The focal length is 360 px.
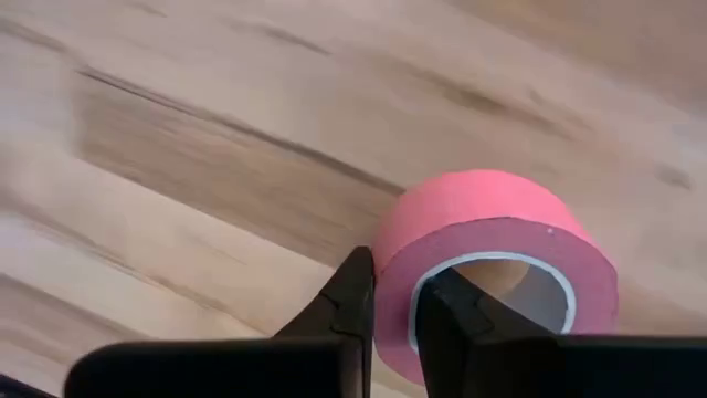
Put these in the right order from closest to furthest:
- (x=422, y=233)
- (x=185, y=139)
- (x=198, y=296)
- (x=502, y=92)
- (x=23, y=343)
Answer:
(x=422, y=233), (x=502, y=92), (x=185, y=139), (x=198, y=296), (x=23, y=343)

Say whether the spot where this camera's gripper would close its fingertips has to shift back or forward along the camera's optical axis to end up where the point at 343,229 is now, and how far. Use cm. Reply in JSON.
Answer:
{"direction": "forward", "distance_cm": 3.3}

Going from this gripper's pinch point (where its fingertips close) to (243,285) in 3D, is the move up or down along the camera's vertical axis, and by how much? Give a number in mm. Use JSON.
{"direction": "down", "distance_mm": 21}

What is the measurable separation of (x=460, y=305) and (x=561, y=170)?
7.4 cm

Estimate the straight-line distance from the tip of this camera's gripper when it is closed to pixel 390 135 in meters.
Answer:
0.042

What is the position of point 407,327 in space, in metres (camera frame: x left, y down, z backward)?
(-0.012, 0.032, -0.091)

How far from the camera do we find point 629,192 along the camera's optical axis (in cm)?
11.6

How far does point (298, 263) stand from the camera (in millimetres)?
154

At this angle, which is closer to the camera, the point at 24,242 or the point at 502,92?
the point at 502,92

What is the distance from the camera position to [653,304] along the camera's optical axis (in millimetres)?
133

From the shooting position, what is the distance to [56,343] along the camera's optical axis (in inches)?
8.46

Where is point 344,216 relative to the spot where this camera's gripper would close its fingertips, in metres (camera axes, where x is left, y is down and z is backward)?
(0.016, -0.012, -0.030)

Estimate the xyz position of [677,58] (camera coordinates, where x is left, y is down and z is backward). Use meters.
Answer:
(-0.088, -0.039, -0.097)

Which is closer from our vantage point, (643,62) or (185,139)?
(643,62)

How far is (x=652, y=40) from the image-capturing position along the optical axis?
97 mm

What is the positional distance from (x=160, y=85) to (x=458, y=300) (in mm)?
124

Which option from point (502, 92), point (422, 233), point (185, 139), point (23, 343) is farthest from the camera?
point (23, 343)

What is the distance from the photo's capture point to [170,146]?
0.139 meters

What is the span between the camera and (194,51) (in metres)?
0.120

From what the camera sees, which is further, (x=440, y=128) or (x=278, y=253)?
(x=278, y=253)

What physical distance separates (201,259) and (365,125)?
99 mm

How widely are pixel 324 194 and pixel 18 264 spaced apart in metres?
0.180

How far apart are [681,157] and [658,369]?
0.341 ft

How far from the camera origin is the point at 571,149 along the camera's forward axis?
0.113 metres

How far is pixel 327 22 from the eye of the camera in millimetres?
109

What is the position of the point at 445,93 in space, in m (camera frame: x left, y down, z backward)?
(-0.028, -0.034, -0.112)

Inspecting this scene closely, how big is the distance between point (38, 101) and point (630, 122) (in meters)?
0.212
